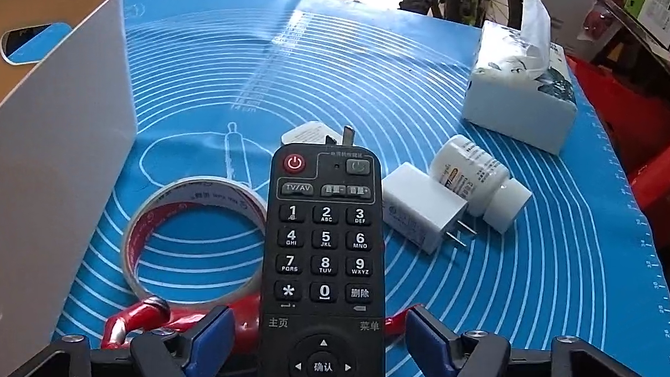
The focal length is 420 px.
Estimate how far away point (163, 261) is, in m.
0.208
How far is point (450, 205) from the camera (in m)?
0.220
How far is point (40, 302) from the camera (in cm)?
15.1
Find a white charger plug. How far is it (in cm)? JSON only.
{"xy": [425, 215], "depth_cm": 21.4}
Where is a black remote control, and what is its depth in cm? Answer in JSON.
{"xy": [322, 274], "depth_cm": 15.8}
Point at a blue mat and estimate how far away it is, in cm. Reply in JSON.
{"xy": [522, 301], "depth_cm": 20.9}
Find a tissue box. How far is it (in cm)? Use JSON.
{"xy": [522, 96], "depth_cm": 27.7}
